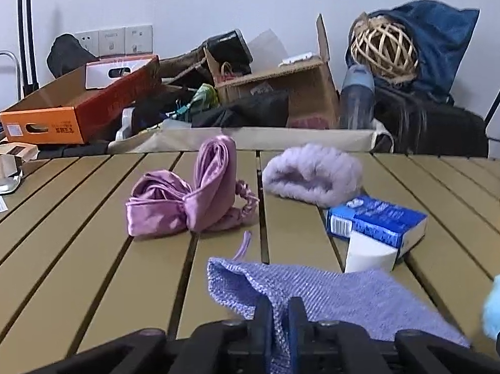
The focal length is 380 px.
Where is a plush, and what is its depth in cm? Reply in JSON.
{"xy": [324, 177], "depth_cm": 37.7}
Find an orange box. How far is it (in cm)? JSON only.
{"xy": [61, 112], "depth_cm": 56.3}
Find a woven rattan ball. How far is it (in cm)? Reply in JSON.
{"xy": [380, 41], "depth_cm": 91.2}
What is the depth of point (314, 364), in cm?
9.5
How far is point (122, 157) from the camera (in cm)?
55.6
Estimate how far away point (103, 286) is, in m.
0.257
